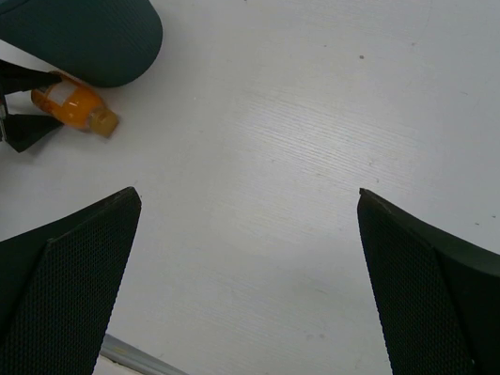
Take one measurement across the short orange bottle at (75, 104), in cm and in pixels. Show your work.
Actual size ≈ 11.5 cm
Edge pixels: (43, 88), (115, 125)
Size in pixels = sqrt((115 - 43)^2 + (125 - 88)^2) = 81 px
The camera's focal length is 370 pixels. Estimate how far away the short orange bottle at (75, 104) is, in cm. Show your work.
Depth = focal length * actual size / size in pixels = 370 * 11.5 / 81 = 52.5 cm
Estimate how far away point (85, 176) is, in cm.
56.1
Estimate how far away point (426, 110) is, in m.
0.493
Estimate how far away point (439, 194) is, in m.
0.464
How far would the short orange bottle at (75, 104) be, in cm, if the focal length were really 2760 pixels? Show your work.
Depth = focal length * actual size / size in pixels = 2760 * 11.5 / 81 = 391.9 cm
